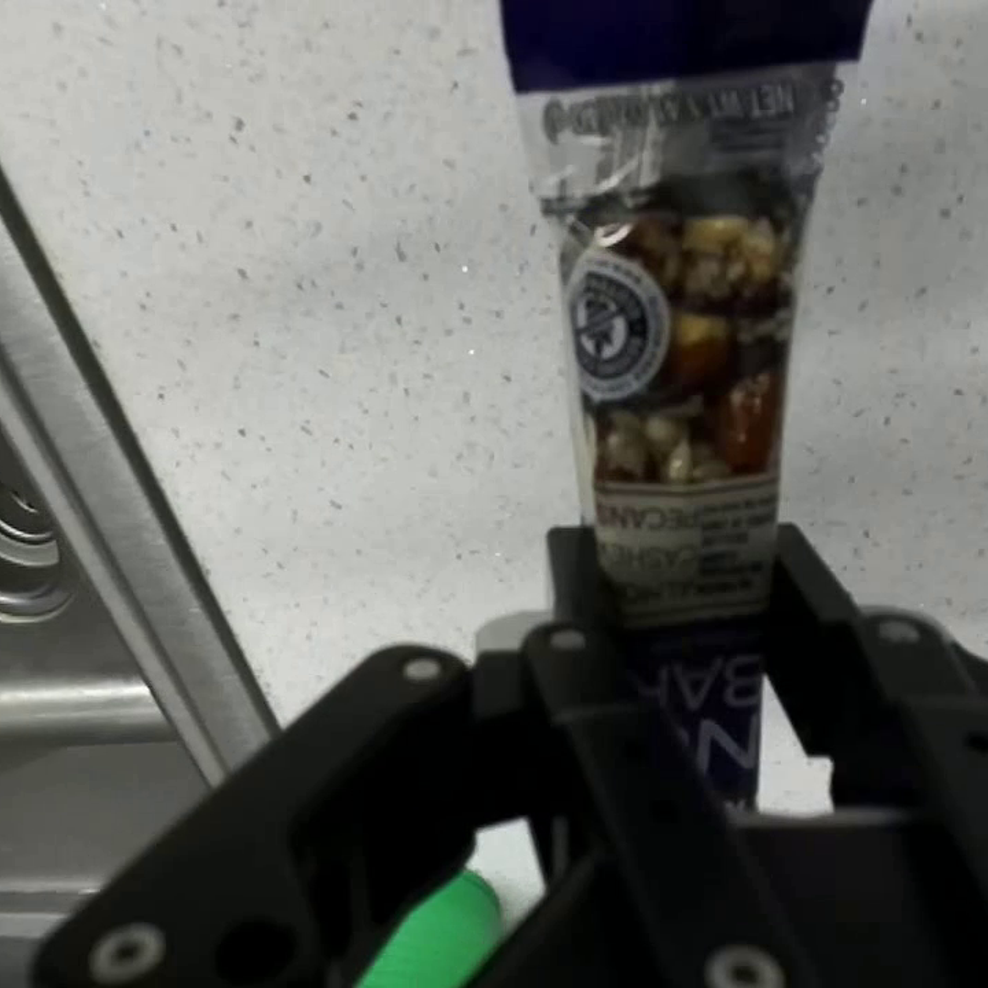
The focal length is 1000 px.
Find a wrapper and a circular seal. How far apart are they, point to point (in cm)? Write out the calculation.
Wrapper: at (677, 91), depth: about 11.6 cm
Circular seal: at (615, 303), depth: about 12.9 cm
Offset in the image plane: about 2.3 cm
Depth offset = 12.9 - 11.6 = 1.3 cm
Straight-line distance = sqrt(offset in the image plane^2 + depth offset^2) = sqrt(2.3^2 + 1.3^2) = 2.6 cm
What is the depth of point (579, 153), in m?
0.122
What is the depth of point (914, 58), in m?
0.226
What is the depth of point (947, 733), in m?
0.098
